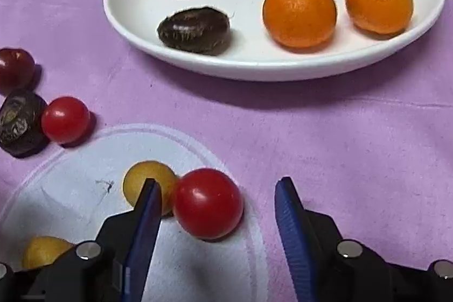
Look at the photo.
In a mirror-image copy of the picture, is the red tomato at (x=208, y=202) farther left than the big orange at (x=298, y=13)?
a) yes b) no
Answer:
b
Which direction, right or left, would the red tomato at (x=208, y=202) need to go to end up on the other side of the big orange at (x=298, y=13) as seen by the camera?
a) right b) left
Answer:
a
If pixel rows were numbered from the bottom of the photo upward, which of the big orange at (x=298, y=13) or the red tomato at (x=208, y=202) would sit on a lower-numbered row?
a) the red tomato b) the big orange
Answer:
a
